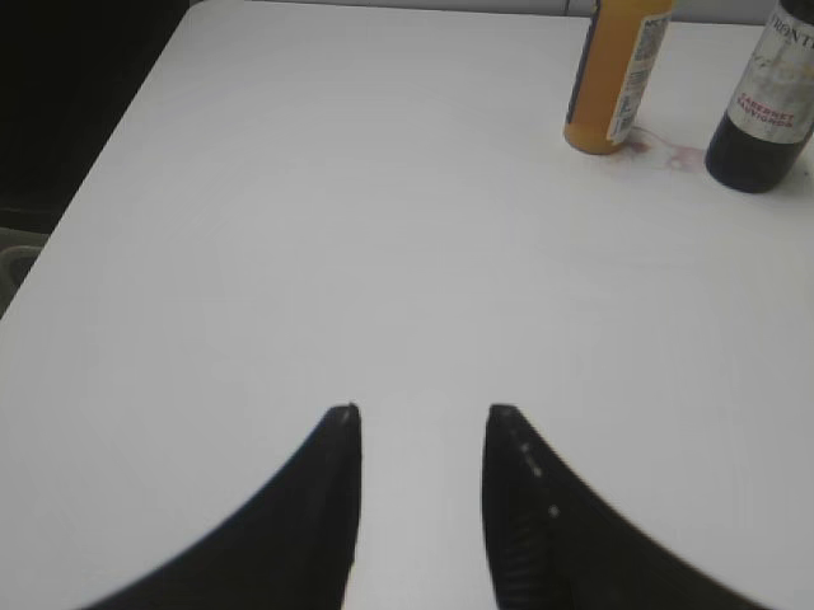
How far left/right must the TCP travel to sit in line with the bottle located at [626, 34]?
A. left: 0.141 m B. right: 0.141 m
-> B
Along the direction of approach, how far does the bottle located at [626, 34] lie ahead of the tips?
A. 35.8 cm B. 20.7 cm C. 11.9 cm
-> A
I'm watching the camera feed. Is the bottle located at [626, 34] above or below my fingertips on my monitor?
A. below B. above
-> B
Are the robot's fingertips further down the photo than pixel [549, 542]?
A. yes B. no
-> B
